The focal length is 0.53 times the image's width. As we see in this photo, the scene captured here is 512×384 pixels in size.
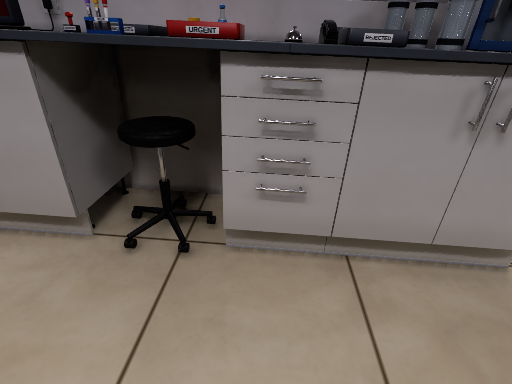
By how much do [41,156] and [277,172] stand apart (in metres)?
0.969

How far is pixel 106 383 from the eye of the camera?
0.823 meters

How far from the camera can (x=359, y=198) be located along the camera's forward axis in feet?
3.745

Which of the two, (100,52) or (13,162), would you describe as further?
(100,52)

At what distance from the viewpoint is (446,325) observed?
1.042 meters

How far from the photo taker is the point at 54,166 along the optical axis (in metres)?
1.170

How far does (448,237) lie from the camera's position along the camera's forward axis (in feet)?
3.937

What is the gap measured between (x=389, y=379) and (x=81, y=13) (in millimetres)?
2079

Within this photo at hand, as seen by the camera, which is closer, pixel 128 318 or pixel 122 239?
pixel 128 318

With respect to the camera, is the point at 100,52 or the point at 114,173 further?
the point at 114,173

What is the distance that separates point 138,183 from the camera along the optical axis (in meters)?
1.854

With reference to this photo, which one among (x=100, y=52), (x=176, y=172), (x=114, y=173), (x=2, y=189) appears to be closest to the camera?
(x=2, y=189)

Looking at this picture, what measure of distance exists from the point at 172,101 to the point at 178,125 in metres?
0.438

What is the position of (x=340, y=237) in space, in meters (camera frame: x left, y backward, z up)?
(-0.397, -1.318, -0.214)

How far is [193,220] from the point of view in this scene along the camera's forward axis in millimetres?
1573

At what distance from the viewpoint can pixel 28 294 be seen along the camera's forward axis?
1088 millimetres

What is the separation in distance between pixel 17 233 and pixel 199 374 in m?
1.218

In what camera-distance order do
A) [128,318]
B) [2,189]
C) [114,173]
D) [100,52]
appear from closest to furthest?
[128,318] < [2,189] < [100,52] < [114,173]

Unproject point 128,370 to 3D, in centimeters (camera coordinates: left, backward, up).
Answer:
(39.0, -85.7, -54.6)

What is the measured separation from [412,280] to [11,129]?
177.5 cm

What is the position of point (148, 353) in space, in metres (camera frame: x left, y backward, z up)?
(0.347, -0.905, -0.521)

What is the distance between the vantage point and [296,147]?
3.471ft

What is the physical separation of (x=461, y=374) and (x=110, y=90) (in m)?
1.902
